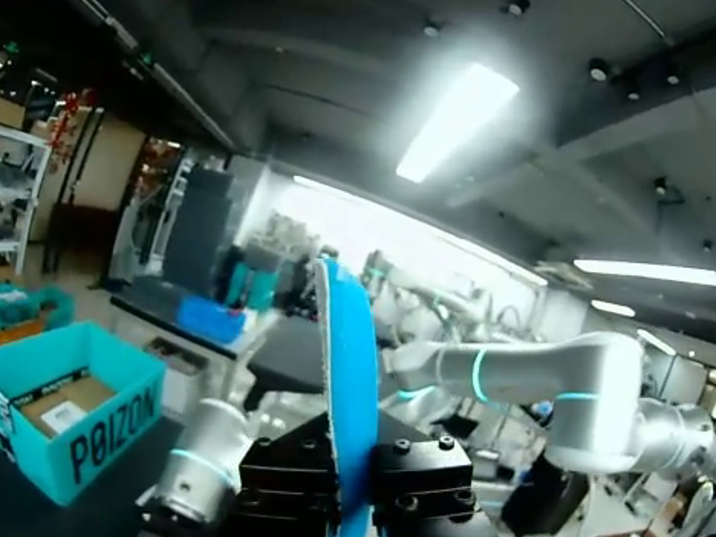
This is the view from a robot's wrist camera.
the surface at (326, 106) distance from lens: 3.5 m
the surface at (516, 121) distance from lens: 2.3 m
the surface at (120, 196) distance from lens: 3.6 m
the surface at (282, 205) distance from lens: 4.9 m
